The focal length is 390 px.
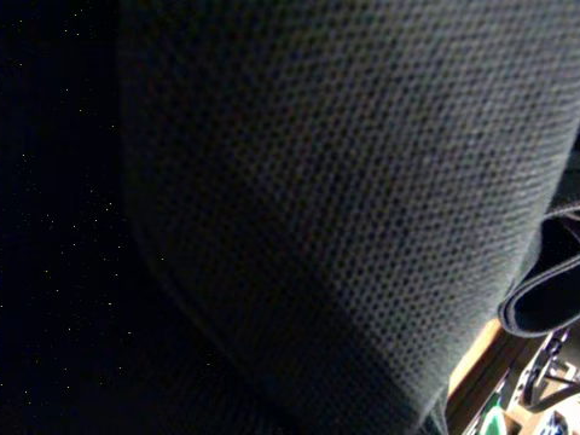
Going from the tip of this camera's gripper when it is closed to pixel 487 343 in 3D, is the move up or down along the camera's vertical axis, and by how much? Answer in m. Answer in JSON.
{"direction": "down", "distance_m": 0.069}

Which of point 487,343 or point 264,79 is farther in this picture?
point 487,343

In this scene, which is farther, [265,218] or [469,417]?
[469,417]

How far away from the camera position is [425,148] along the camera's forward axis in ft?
0.176

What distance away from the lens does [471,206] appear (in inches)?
2.24

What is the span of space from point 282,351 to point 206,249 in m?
0.020

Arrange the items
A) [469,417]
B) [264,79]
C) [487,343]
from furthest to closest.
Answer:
[487,343]
[469,417]
[264,79]

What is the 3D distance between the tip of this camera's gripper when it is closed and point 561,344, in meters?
0.353

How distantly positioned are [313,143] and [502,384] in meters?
0.326

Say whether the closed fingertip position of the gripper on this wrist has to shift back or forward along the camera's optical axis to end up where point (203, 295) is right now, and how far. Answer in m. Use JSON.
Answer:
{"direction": "back", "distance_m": 0.035}

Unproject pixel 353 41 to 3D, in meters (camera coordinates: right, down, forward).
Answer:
(0.008, -0.023, 0.050)

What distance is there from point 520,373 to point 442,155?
32.4 cm

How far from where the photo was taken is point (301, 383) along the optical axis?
0.203ft

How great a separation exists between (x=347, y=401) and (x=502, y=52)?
5.6 cm

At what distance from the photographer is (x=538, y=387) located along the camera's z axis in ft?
1.108

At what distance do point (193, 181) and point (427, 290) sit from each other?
0.038 metres

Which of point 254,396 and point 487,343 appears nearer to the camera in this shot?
point 254,396

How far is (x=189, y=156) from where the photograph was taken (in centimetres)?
5.4

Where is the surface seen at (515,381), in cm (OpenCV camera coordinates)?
(18.0, 13.1, 30.0)

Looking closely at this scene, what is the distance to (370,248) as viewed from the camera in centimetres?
5.6

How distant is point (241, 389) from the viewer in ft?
0.207

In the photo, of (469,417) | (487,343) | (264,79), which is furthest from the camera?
(487,343)

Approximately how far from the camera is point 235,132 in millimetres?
52

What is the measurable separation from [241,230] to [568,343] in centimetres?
39.7

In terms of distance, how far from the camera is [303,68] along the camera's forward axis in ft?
0.167

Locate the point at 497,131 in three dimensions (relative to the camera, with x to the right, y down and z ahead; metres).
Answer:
(0.030, -0.012, 0.054)

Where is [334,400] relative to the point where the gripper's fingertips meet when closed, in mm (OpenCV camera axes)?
(2, -5, -33)
